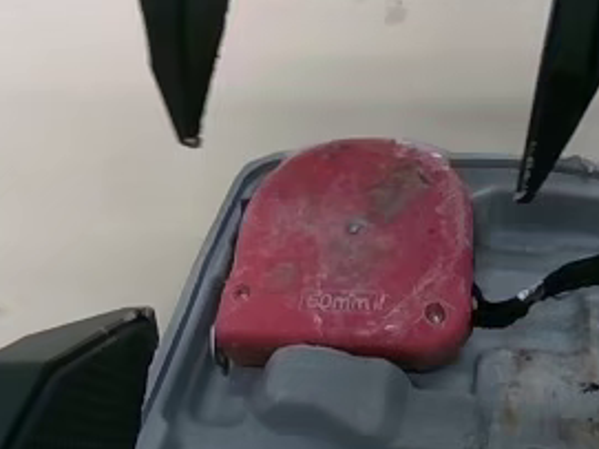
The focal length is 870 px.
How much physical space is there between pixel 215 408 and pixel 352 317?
0.04m

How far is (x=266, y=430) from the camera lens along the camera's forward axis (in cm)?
19.6

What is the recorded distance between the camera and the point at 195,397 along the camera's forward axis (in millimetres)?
204

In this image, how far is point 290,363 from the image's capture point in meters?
0.19

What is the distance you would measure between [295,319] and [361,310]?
0.01 m

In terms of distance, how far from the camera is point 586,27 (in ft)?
0.55

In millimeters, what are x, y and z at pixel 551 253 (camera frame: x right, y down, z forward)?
(66, 8, 223)

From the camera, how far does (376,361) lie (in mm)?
192

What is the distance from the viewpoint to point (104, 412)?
8.5 cm

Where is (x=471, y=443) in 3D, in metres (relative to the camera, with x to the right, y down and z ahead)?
(0.036, 0.047, 0.180)

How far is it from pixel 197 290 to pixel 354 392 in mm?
52

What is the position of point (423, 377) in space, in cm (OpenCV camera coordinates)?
(2.8, 3.5, 19.7)

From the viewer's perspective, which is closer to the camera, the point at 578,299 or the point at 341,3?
the point at 578,299

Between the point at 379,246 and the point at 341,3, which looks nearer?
the point at 379,246

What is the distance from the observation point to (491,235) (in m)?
0.23

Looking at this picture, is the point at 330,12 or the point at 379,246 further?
the point at 330,12

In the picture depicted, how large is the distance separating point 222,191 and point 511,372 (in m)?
0.12

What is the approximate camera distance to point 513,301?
21.0 cm

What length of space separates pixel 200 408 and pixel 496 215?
0.300 feet

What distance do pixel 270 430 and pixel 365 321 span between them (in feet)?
0.11

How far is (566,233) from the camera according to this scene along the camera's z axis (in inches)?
8.81
